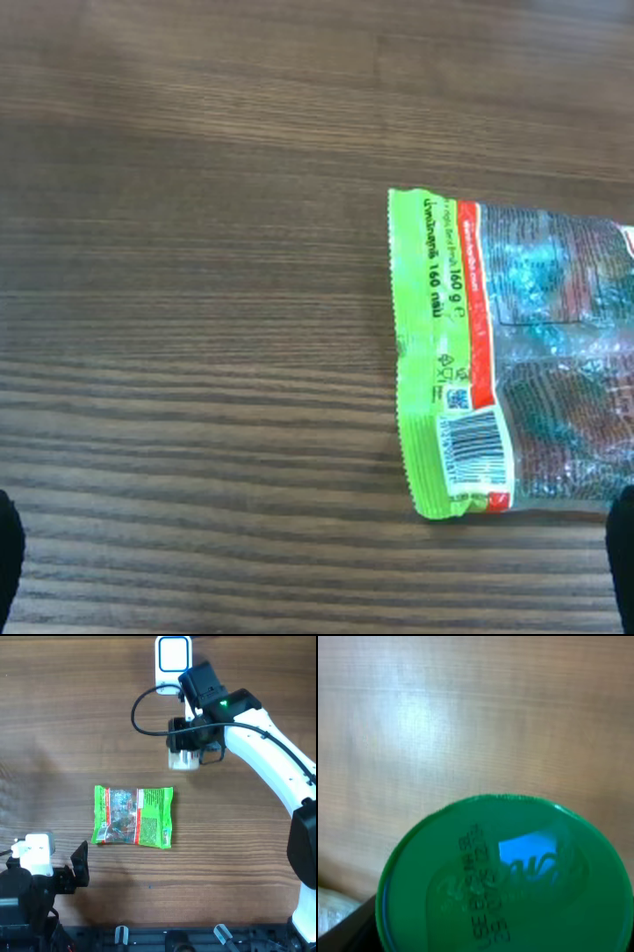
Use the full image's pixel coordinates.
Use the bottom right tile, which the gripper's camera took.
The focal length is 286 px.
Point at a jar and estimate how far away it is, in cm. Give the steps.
Location: (506, 873)
Opposite edges: (383, 873), (626, 873)
Apparent size = 626 - 383 = 243 px
Real size ≈ 5.7 cm
Depth = focal length * real size / apparent size = 286 * 5.7 / 243 = 6.7 cm
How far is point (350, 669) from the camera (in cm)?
21.4
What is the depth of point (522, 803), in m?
0.074
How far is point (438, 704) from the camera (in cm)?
20.1
